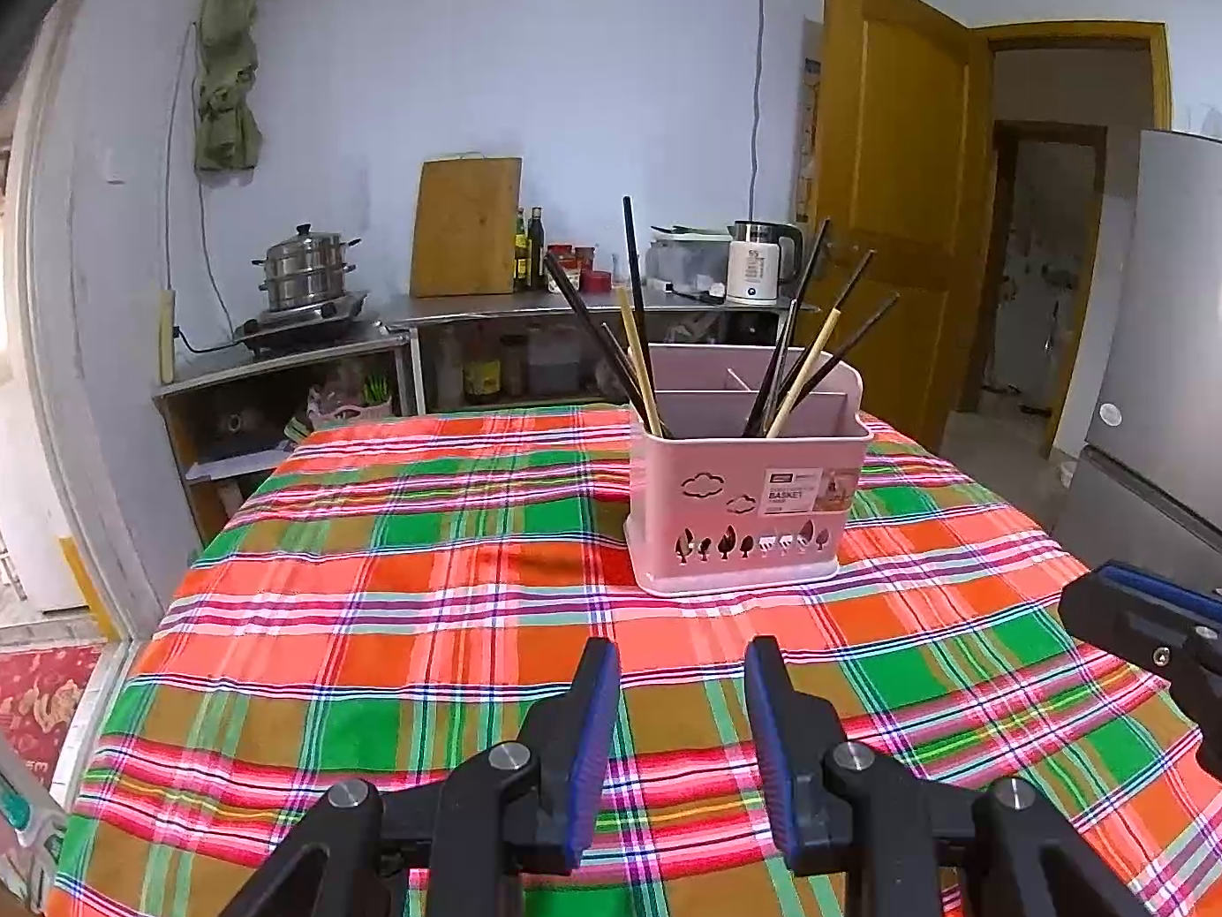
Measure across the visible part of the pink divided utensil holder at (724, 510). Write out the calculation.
Physical span ≈ 17.4 cm
Edge pixels: (740, 590), (756, 347)
Span in pixels = √((756 − 740)² + (590 − 347)²) = 244 px
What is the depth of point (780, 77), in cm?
146.8
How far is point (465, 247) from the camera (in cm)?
139.9
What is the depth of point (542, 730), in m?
0.092
